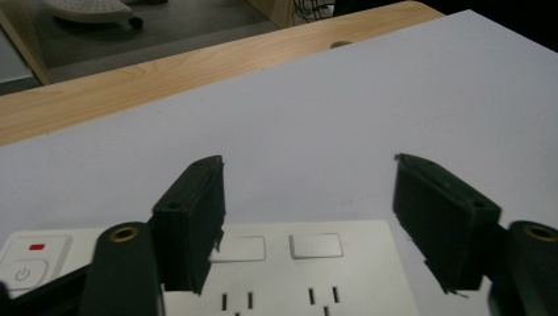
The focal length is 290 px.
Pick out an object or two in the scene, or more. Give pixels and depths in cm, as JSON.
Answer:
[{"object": "red-marked switch", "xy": [30, 262], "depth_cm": 14.1}]

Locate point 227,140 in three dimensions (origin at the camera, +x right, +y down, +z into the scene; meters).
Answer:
(-0.044, -0.015, 0.240)

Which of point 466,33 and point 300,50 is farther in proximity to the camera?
point 466,33

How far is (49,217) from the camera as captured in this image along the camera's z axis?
0.185 m

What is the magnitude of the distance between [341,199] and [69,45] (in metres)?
1.611

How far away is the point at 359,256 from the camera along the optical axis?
0.162 meters

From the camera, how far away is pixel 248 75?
0.981 feet

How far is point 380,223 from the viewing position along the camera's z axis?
17.7 centimetres

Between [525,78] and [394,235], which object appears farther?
[525,78]

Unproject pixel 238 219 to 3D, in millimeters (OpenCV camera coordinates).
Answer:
(-28, 42, 197)

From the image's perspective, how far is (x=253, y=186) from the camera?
215 millimetres

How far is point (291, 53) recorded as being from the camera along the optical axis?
1.221ft

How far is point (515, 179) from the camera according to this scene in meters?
0.243

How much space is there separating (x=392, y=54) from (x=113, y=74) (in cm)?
32.8

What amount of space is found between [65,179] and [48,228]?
0.038 metres

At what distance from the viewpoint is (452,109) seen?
0.295m

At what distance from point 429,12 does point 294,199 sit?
472 mm

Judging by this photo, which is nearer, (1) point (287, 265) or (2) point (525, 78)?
(1) point (287, 265)
